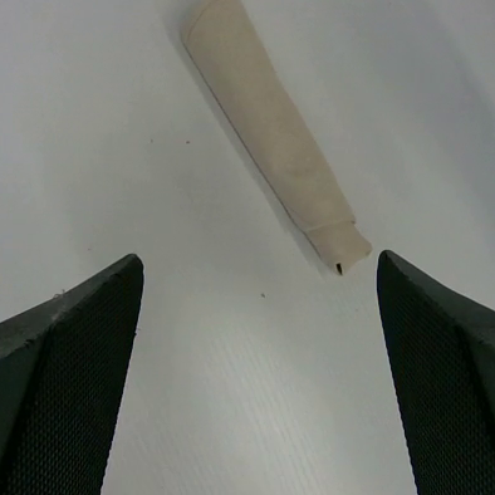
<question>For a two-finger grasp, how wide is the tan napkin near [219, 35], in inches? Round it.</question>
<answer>2</answer>
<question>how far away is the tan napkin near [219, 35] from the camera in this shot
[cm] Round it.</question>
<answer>40</answer>
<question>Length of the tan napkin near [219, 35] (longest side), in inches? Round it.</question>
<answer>10</answer>
